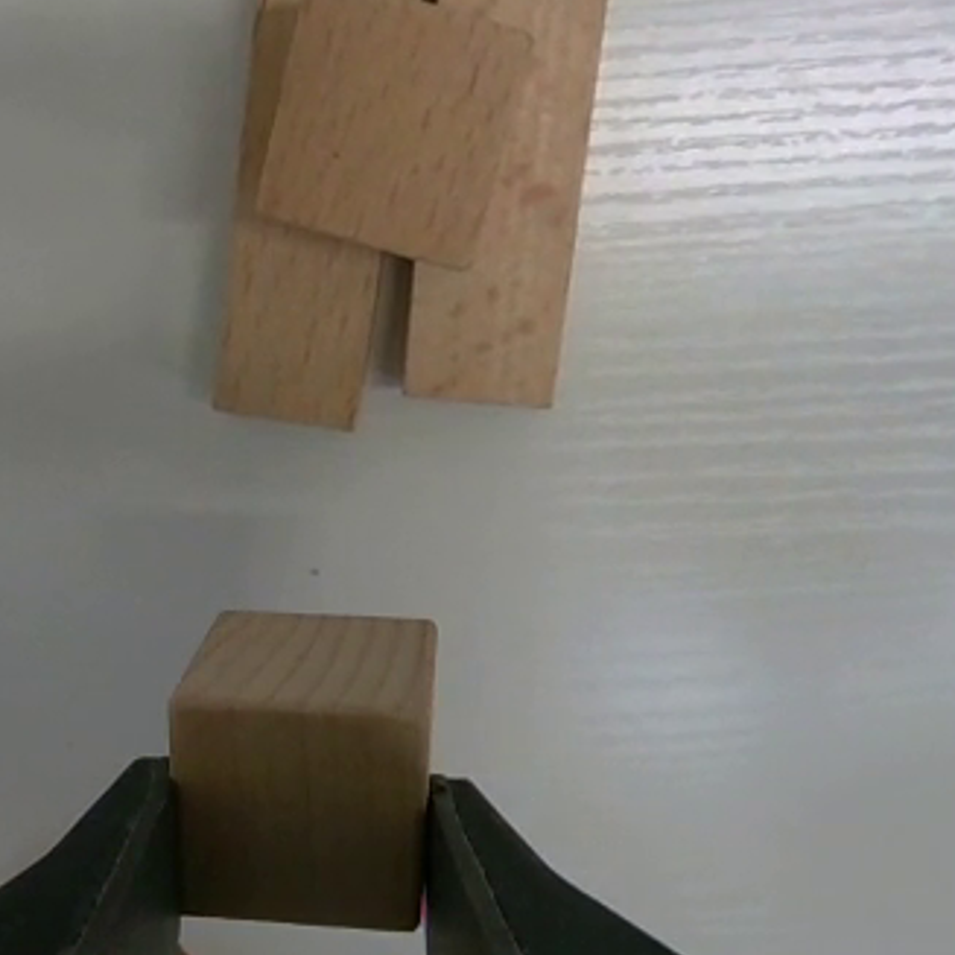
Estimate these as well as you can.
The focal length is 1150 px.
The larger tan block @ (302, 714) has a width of 29 mm.
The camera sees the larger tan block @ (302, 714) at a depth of 128 mm.
